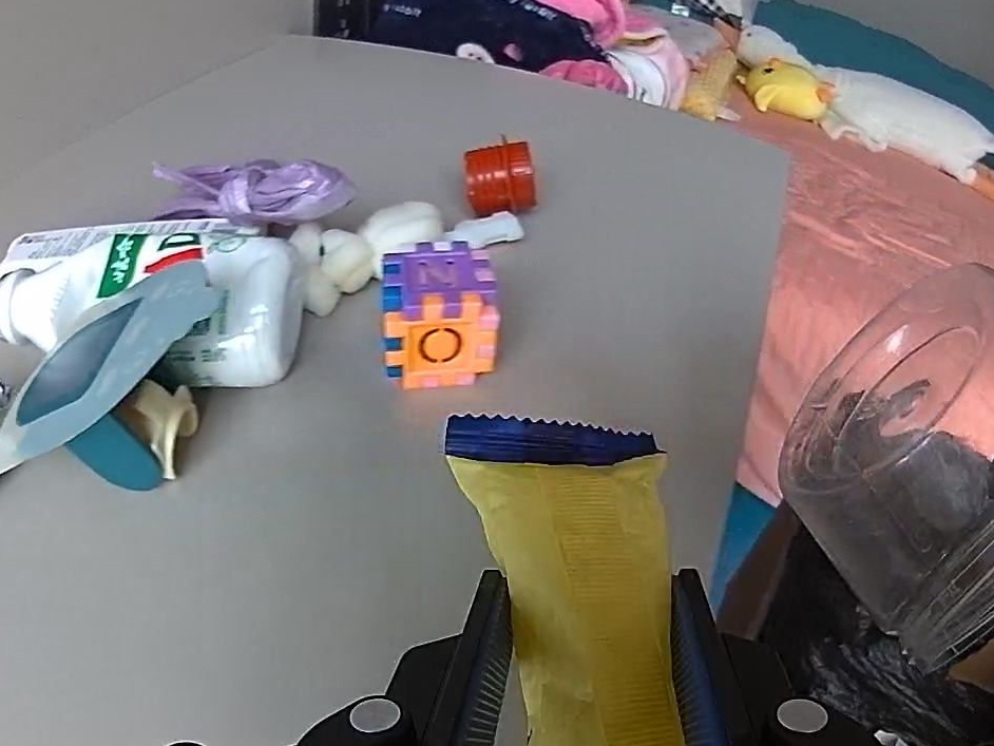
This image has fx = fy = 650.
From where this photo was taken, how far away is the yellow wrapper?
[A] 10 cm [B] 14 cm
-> A
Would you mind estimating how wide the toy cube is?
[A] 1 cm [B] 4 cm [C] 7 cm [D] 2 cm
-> B
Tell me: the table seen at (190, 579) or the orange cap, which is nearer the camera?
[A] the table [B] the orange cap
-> A
